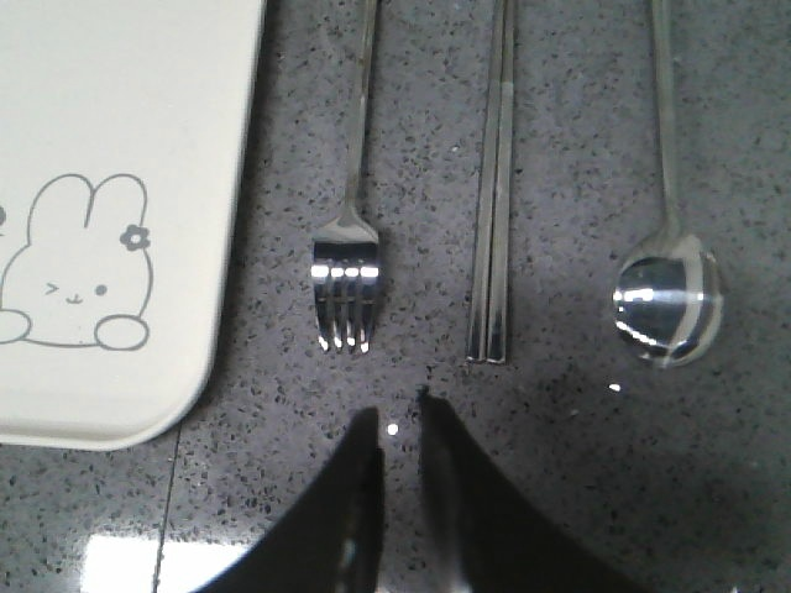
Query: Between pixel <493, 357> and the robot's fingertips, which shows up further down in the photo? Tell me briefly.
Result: In the photo, the robot's fingertips appear further down.
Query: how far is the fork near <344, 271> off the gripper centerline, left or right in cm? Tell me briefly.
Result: Laterally, the fork near <344, 271> lies away from the gripper tips by 2.1 cm left.
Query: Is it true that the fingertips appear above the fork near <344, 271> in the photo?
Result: No.
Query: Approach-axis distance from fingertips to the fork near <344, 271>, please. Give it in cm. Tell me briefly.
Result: The along-axis distance from the fingertips to the fork near <344, 271> works out to 10.7 cm.
